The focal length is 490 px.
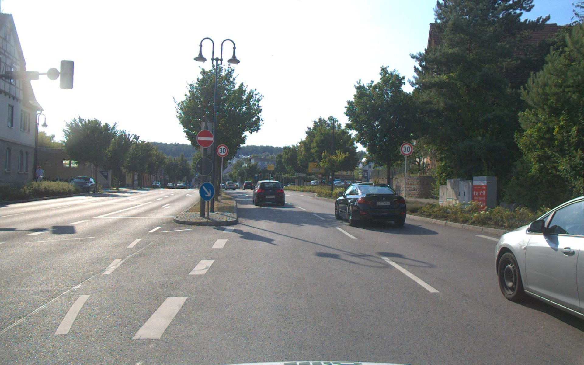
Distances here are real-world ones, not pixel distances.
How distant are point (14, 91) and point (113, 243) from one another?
30.4m

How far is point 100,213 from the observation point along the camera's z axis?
20741 mm

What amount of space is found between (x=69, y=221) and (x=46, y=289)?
37.0 feet

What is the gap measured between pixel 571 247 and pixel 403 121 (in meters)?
20.6

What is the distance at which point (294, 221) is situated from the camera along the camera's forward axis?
1777 cm

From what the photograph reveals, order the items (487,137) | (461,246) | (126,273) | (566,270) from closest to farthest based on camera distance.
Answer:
1. (566,270)
2. (126,273)
3. (461,246)
4. (487,137)

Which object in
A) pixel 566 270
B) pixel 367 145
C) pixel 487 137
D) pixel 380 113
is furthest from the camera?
pixel 367 145

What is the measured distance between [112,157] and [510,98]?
48.2 metres

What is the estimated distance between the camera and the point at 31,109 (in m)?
39.5

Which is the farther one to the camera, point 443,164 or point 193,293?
point 443,164

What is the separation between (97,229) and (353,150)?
39098 millimetres

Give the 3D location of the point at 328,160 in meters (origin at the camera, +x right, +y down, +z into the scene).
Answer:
(2.75, -1.55, 42.64)

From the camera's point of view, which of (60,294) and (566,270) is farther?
(60,294)

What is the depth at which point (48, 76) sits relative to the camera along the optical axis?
23.9m

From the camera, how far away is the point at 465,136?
83.3 ft

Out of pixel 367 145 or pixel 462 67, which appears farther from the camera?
pixel 367 145

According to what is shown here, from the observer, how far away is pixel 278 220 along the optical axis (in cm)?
1843

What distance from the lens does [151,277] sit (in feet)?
24.6

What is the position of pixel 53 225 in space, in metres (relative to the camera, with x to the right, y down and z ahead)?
(-7.55, 1.36, 15.23)

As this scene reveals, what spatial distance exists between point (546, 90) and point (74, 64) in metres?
21.4

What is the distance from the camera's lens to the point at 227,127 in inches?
1117

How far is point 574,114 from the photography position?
646 inches

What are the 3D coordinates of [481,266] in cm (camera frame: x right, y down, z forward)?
(330, 148, 877)
